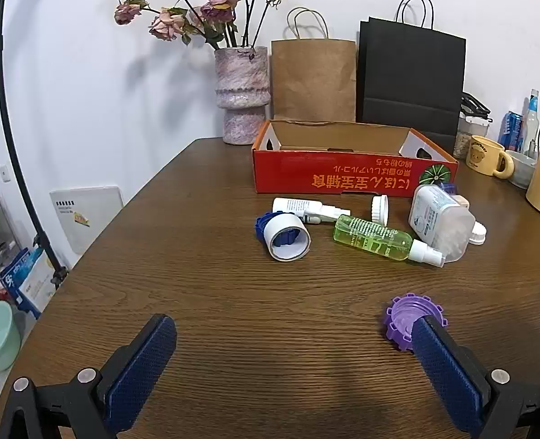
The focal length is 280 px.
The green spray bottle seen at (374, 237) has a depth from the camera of 28.0 cm.
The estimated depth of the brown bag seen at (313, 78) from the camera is 59.6 cm.
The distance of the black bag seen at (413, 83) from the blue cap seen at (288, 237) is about 50.7 cm.
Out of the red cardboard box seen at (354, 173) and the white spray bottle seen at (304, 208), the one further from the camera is the red cardboard box.
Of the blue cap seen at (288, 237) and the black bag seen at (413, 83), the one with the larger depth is the black bag.
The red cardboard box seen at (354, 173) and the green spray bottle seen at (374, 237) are 14.3 cm apart.
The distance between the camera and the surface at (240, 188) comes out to 45.2 cm.
